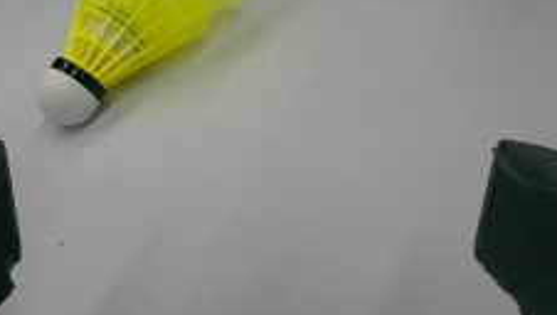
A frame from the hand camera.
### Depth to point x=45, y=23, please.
Point x=45, y=23 sits about 0.316 metres away.

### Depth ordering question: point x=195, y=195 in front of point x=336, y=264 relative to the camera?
No.

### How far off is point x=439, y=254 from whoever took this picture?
Point x=439, y=254 sits about 0.163 metres away.

